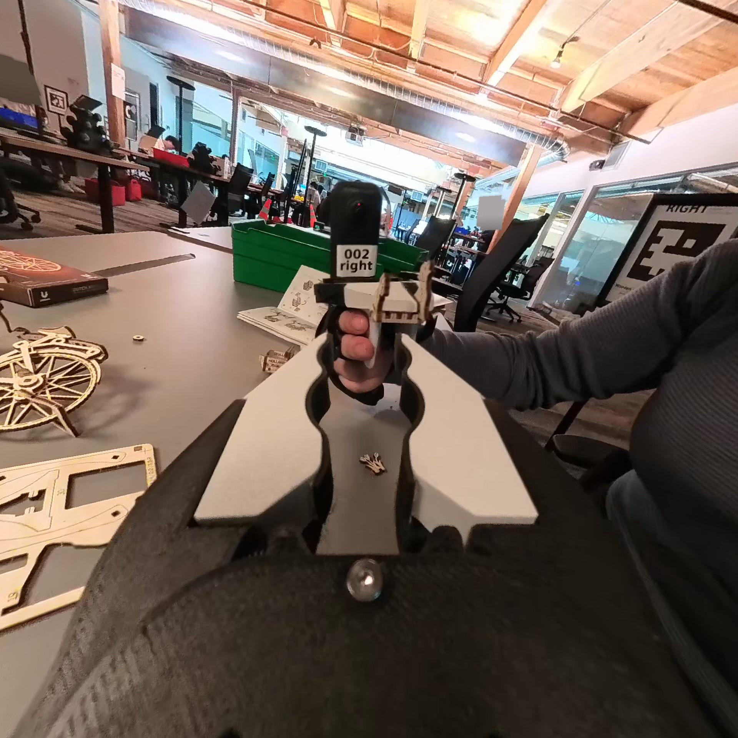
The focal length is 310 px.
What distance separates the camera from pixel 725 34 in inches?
122.07

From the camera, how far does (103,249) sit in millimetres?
544

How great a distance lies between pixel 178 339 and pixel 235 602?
0.364 metres

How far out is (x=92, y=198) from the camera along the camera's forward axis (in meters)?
4.047

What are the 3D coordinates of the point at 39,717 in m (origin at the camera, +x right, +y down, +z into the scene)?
(-0.042, 0.045, 0.040)

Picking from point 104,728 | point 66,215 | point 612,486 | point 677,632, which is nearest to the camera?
point 104,728

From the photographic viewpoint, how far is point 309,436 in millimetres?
81

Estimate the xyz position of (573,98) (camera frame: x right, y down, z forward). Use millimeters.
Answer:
(2927, -3874, 4436)

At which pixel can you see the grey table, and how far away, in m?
(180, 319), 0.391 m

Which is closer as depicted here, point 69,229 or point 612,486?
point 612,486

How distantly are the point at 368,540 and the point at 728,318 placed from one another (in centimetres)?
36.3

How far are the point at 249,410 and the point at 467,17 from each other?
5.952 m

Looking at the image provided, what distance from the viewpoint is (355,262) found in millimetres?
297

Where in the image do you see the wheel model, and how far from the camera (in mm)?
(40,379), 205 mm

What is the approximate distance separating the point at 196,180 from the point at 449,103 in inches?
153.27

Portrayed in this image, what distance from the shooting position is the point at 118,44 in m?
4.852

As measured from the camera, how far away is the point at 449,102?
4.735 m

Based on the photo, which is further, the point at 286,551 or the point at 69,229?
the point at 69,229

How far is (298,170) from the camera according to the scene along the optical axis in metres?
4.996

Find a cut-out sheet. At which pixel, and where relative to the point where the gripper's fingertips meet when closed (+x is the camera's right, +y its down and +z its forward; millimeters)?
[72,515], offset (-154, 91, 8)
